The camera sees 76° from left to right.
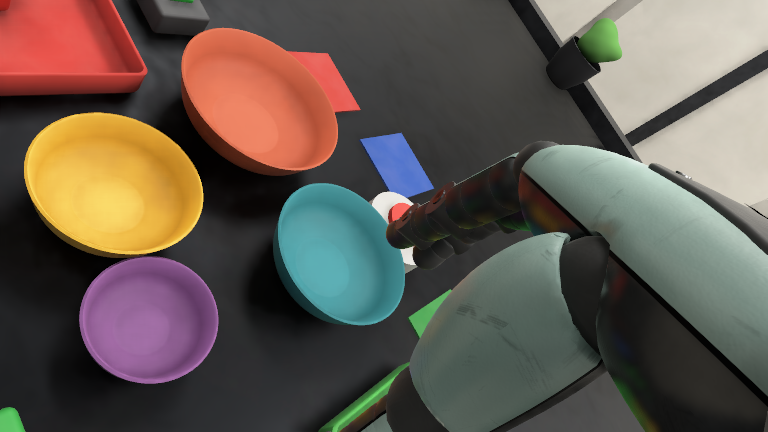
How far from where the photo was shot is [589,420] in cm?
72.6

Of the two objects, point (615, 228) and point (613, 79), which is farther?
point (613, 79)

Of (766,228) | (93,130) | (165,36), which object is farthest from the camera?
(165,36)

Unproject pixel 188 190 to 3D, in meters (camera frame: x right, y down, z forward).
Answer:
(-0.170, -0.022, 0.429)

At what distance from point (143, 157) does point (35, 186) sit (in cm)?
9.1

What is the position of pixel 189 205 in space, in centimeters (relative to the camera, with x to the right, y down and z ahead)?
(-16.7, -0.9, 42.3)

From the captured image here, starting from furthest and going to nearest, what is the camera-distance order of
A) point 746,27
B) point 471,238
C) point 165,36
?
point 746,27
point 165,36
point 471,238

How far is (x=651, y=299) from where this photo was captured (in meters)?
0.06

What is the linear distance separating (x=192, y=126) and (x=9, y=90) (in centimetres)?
15.3

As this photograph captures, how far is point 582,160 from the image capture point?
0.313 feet

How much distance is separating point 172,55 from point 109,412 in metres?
0.37

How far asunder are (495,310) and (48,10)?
54.5cm

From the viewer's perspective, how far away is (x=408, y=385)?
0.09 m

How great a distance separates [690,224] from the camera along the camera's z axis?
0.219 ft

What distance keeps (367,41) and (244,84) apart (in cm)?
32.5

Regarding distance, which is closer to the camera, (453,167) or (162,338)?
(162,338)

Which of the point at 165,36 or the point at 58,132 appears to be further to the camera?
the point at 165,36

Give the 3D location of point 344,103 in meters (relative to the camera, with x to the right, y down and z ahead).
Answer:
(-0.056, -0.159, 0.696)

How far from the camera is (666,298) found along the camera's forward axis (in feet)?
0.20

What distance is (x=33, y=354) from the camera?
331 millimetres

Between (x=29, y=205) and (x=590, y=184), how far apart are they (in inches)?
16.45

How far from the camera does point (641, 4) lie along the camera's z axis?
272.9 centimetres

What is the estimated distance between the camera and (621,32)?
281.6 cm
